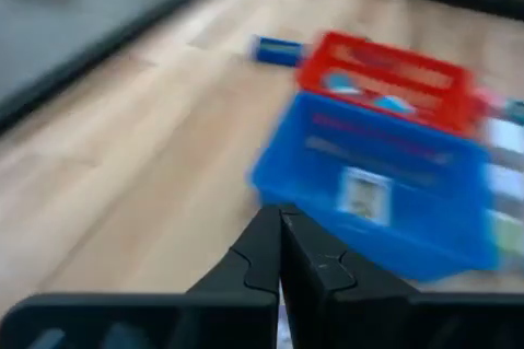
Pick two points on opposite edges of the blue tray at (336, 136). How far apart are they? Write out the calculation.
True size ≈ 15.2 cm
Opposite edges: (263, 155), (490, 225)
Size in pixels = √((490 − 263)² + (225 − 155)²) = 238 px
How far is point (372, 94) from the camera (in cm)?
36.5
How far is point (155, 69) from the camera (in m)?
0.412
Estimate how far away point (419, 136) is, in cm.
28.3
